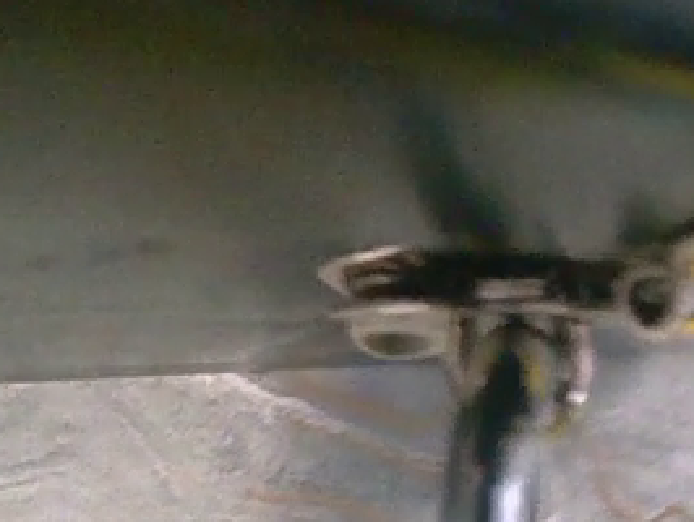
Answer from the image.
- distance from camera to the spot at (627, 382): 14.8 centimetres
- distance from camera to the spot at (56, 481): 9.7 centimetres
- distance from camera to the spot at (267, 442): 11.1 centimetres
- distance from camera to the spot at (53, 421): 9.8 centimetres
- distance from camera to the spot at (139, 458): 10.2 centimetres
- distance from camera to the spot at (207, 426): 10.7 centimetres
